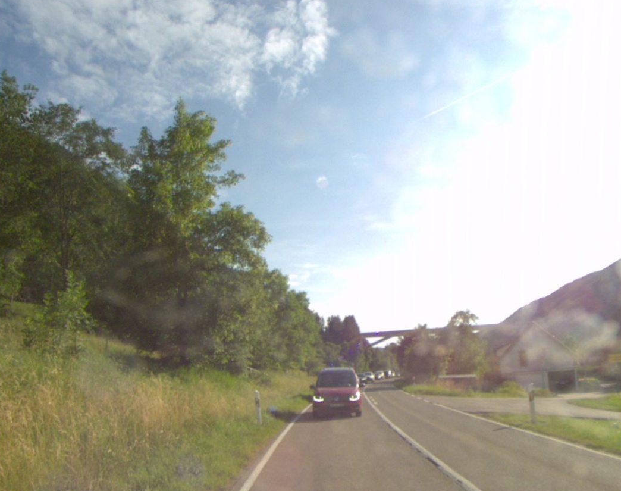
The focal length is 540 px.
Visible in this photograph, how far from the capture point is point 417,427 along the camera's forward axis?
15.0 m

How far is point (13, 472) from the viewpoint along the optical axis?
6.54m

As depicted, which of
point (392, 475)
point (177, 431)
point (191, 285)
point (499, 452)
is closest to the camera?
point (392, 475)

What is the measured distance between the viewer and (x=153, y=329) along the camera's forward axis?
23.4 metres

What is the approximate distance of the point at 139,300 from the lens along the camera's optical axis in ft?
80.7

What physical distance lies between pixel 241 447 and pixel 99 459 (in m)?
3.34

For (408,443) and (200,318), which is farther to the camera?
(200,318)

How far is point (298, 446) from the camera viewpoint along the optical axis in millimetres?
11944

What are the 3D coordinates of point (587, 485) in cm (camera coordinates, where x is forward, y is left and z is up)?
(686, -382, -322)

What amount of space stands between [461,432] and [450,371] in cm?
4299

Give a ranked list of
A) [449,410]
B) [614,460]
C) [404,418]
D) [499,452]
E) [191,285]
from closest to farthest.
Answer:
1. [614,460]
2. [499,452]
3. [404,418]
4. [449,410]
5. [191,285]

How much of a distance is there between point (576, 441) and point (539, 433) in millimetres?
1545

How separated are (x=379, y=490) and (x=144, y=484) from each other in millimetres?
3598

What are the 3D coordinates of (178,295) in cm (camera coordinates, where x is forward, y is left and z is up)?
(2512, 606, -233)

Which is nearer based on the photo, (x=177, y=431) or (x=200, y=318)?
(x=177, y=431)

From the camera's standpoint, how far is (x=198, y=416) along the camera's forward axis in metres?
13.7

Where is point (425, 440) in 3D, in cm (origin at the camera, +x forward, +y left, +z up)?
(1228, -275, -457)

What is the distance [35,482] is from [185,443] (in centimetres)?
577

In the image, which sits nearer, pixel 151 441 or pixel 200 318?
pixel 151 441

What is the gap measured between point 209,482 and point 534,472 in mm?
5116

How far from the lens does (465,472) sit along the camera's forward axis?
26.2 feet

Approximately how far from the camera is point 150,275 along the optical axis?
932 inches

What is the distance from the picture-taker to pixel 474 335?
189 feet
